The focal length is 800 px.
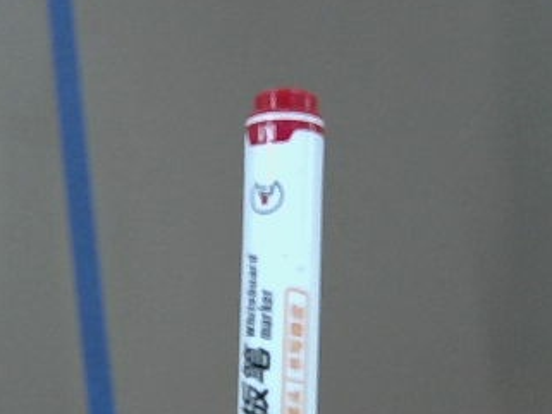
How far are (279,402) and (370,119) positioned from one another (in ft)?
0.571

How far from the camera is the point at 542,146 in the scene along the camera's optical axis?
281 millimetres

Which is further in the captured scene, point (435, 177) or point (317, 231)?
point (435, 177)

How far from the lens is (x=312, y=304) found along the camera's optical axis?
13.4 centimetres

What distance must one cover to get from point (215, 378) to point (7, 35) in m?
0.157

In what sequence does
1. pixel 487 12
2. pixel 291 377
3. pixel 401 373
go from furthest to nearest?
pixel 487 12
pixel 401 373
pixel 291 377

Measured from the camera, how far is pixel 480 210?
10.94 inches

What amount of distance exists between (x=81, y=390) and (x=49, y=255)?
0.170 feet

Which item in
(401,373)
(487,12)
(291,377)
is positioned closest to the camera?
(291,377)

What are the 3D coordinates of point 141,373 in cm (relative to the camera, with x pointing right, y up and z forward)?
(-4.8, -5.9, 27.7)

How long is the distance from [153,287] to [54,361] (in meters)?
0.046

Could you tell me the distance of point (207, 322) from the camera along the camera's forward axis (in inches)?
10.98

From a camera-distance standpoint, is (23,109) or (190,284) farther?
(23,109)

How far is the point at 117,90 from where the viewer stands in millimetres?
302

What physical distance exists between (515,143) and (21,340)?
0.188 metres

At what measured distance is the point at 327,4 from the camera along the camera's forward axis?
30.0 cm

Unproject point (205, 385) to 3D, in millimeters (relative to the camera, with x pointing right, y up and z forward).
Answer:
(-24, -62, 274)

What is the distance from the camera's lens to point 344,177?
28.5 cm

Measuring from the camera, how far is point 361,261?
278 mm

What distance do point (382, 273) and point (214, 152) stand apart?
75mm

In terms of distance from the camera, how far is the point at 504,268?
273mm

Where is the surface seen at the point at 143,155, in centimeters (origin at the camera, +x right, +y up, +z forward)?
(-4.9, 1.9, 29.5)
